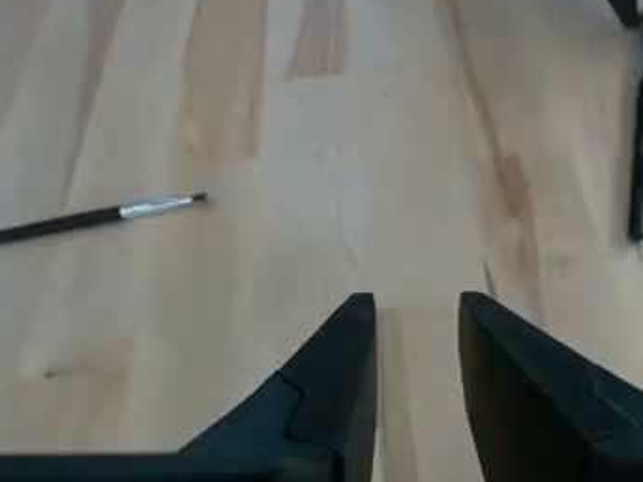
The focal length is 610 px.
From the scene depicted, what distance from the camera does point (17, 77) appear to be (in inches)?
13.24

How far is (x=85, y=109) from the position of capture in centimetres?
31.1

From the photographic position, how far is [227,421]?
65mm

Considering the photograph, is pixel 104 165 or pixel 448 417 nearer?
pixel 448 417

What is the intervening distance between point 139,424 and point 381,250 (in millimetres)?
105

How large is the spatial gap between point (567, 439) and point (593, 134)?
8.37 inches

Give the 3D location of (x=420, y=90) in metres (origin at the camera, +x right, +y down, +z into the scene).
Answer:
(0.046, -0.070, 0.277)

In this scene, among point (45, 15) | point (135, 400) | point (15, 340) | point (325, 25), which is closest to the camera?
point (135, 400)

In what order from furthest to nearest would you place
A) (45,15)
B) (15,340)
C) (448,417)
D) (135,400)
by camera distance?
(45,15)
(15,340)
(135,400)
(448,417)

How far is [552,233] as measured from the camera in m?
0.223

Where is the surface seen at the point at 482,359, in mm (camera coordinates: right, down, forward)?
(24, 17, 88)

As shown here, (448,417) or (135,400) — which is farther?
(135,400)

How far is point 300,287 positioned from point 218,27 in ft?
0.569

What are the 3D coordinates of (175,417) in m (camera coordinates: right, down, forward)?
(-0.049, 0.059, 0.212)

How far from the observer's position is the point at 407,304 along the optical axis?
21.9cm

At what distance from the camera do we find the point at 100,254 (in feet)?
0.846

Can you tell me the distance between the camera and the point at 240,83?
0.991 feet

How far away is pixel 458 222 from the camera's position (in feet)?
0.767

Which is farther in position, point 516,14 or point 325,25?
point 325,25

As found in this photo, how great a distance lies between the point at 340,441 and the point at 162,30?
1.055ft

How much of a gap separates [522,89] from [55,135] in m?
0.223

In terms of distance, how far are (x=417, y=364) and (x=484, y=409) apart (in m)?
0.118

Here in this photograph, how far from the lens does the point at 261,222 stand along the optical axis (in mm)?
252
